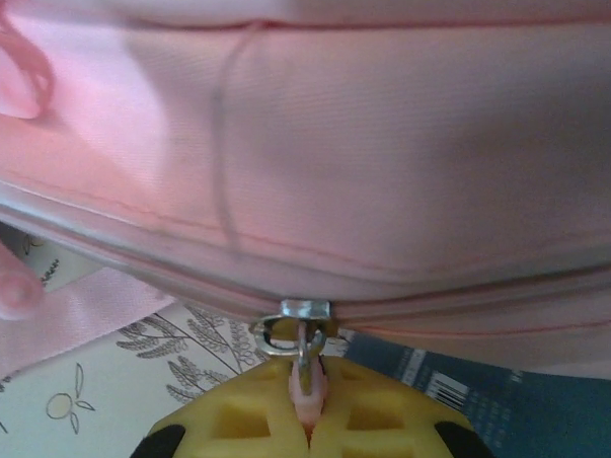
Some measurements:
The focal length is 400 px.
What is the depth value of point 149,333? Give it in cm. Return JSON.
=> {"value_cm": 14}
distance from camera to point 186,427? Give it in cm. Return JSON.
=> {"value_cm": 6}
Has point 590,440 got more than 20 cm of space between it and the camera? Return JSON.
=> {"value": false}
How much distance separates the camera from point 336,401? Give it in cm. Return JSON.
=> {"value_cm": 7}
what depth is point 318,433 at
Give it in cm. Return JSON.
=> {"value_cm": 6}
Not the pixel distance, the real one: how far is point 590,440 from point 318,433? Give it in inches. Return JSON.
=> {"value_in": 4}
